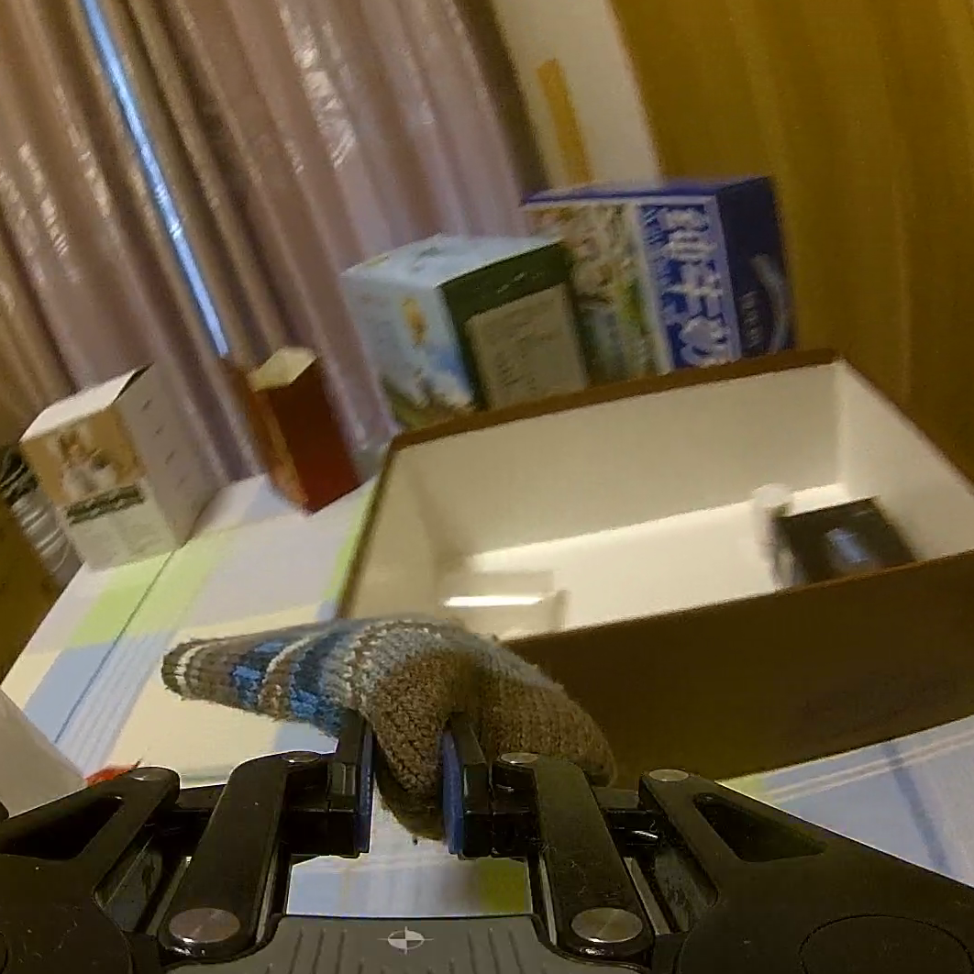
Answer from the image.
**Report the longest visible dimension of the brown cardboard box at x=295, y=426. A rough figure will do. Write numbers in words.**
Sixteen centimetres.

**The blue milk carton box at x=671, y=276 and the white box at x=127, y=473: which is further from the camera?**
The white box.

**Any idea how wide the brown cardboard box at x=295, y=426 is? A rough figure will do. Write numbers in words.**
Nine centimetres.

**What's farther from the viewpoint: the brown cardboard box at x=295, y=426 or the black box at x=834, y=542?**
The brown cardboard box.

